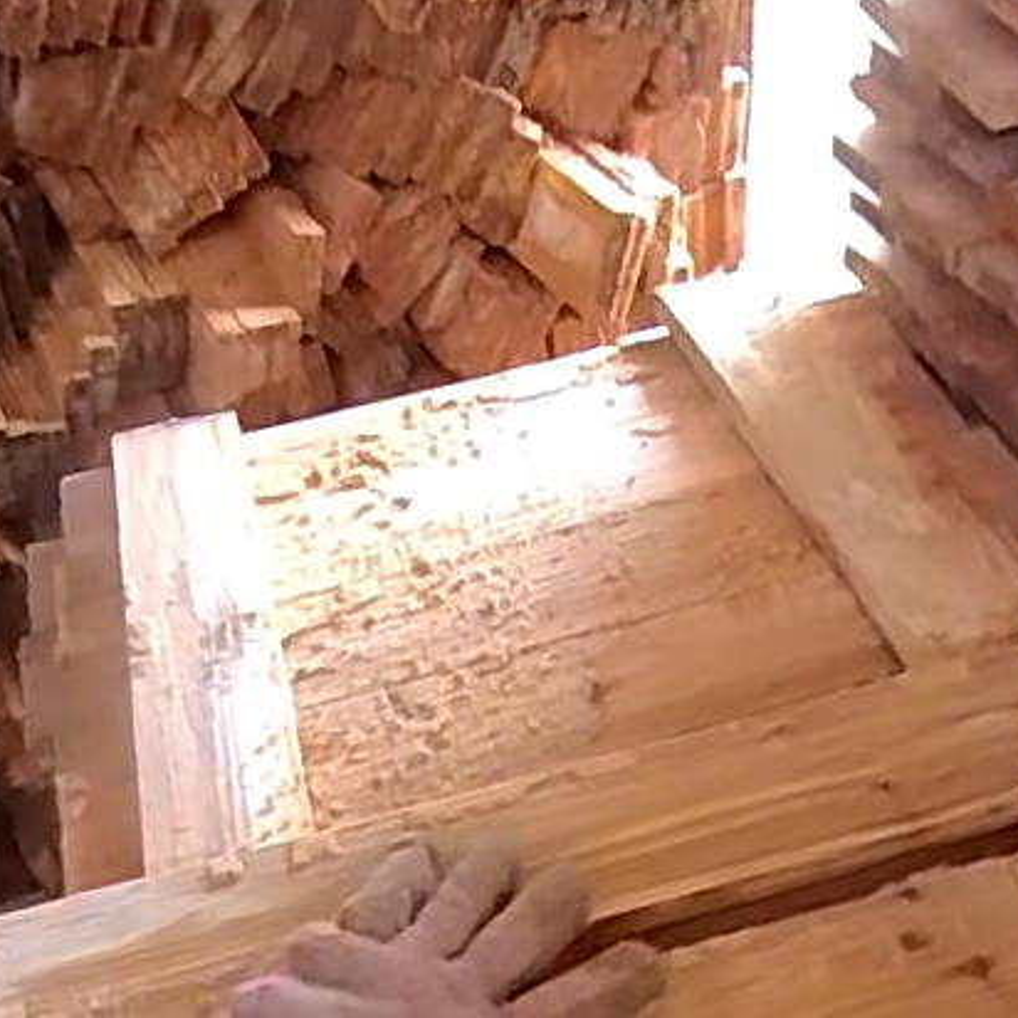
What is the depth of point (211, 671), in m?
0.70
